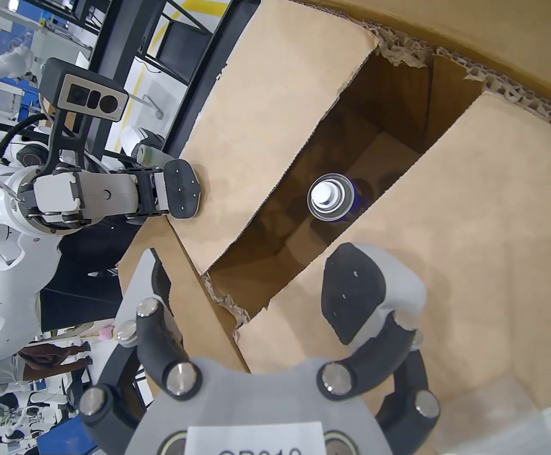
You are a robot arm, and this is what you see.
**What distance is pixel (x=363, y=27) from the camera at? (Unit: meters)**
Approximately 0.12 meters.

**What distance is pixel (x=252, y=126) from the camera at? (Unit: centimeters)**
The camera is 17 centimeters from pixel (x=252, y=126).

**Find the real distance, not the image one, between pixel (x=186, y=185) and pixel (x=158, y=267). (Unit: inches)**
I'd say 5 inches.

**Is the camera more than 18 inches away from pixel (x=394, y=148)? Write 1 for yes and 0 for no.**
0

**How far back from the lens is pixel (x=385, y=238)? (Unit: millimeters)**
It's about 105 millimeters away.

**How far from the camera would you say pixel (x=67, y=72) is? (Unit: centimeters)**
15 centimeters.

